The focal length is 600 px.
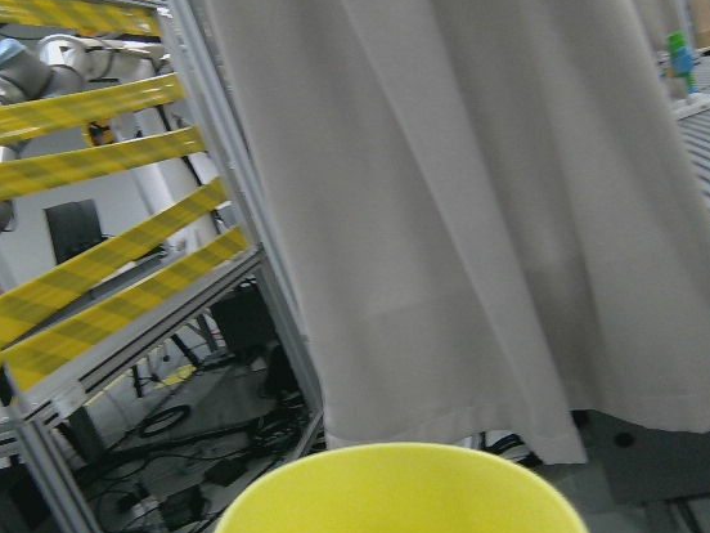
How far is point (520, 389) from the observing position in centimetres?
79.6

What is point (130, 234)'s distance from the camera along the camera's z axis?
5.328ft

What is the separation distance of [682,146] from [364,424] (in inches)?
22.54

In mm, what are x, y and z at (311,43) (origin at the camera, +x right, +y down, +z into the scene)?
(-60, -308, 833)

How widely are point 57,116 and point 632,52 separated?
134.7 cm

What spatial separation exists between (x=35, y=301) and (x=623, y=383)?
115.1 cm

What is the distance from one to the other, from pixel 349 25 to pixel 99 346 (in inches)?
39.68

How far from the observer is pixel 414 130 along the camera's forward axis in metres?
0.732

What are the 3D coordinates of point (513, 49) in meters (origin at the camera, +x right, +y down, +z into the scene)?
(0.199, -0.272, 0.760)

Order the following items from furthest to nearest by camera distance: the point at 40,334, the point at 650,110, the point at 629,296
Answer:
the point at 40,334 → the point at 629,296 → the point at 650,110

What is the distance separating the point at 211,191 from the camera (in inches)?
82.13

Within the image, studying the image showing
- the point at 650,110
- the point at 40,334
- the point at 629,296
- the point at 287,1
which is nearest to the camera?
the point at 650,110

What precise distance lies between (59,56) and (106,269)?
2.368 ft

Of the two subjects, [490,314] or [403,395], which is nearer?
[490,314]

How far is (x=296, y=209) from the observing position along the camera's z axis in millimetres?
859

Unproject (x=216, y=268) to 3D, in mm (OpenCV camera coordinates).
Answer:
(-462, 7, 1989)

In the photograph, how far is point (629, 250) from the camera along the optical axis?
738mm

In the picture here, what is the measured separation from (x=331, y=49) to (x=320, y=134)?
0.376ft

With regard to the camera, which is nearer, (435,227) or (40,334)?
(435,227)

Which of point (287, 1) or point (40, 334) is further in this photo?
point (40, 334)

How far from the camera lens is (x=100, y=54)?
6.207 ft

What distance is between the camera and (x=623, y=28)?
0.654 meters

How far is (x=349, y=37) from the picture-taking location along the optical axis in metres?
0.828
